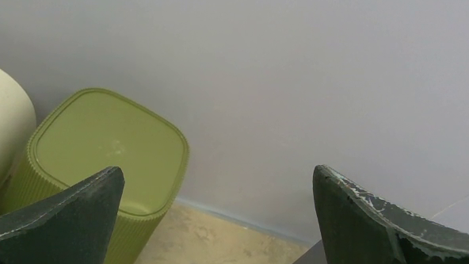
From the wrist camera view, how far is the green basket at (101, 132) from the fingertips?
38.1 cm

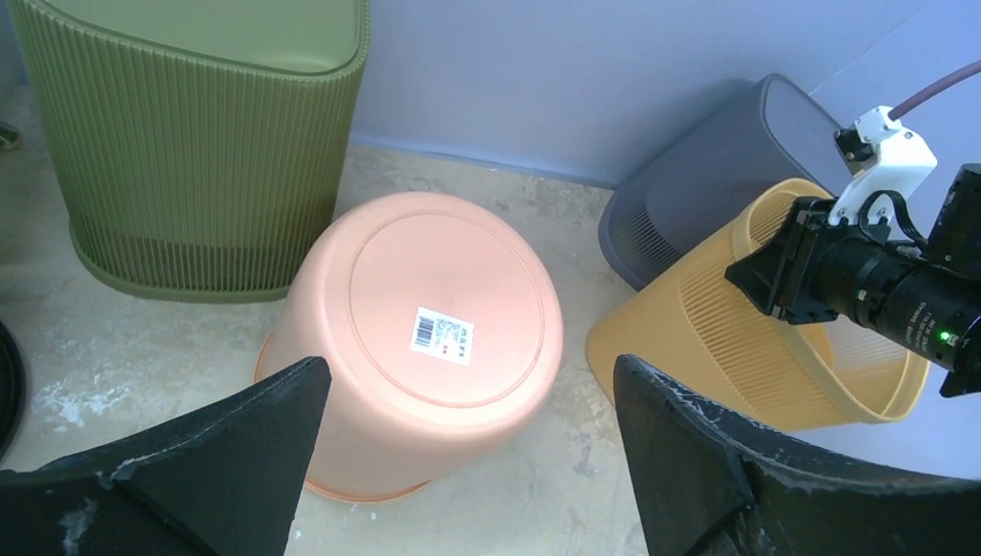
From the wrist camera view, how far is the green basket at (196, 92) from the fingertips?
27.1 cm

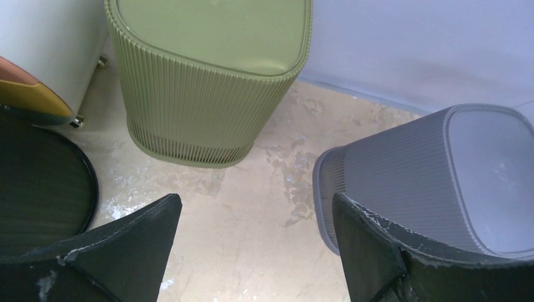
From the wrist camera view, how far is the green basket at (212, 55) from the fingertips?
16.1 cm

